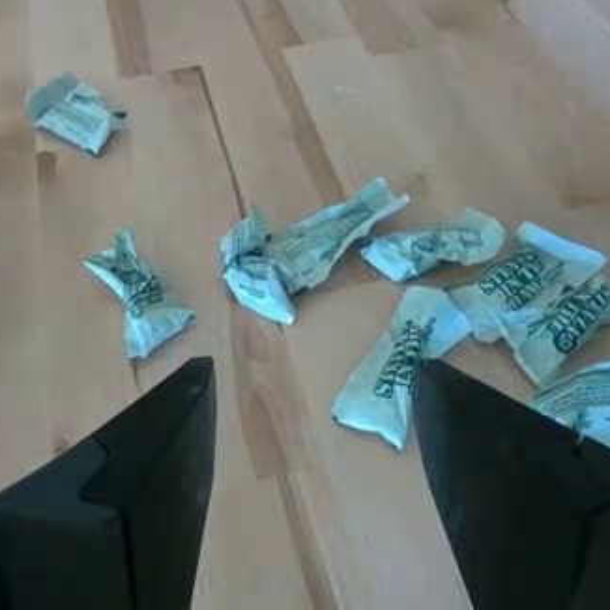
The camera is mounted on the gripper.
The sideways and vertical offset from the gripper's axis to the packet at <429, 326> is 5 centimetres right and 3 centimetres down.
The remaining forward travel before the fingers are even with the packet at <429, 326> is 10 centimetres.
